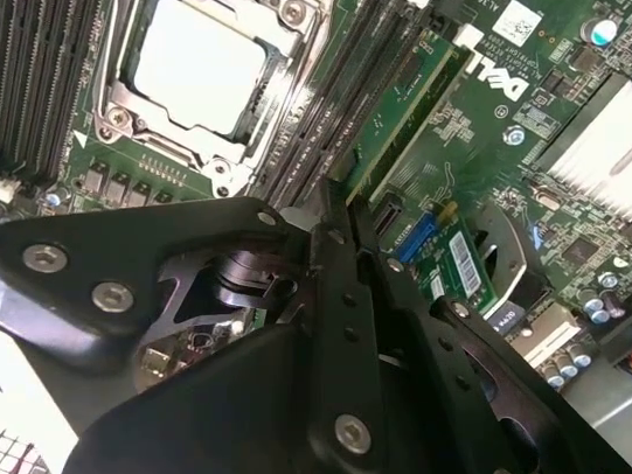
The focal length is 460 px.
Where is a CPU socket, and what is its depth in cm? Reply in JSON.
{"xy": [214, 42], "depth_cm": 16.9}
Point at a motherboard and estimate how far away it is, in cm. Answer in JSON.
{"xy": [486, 97], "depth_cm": 17.7}
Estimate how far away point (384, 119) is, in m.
0.170
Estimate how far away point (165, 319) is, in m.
0.096
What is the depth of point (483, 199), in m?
0.199
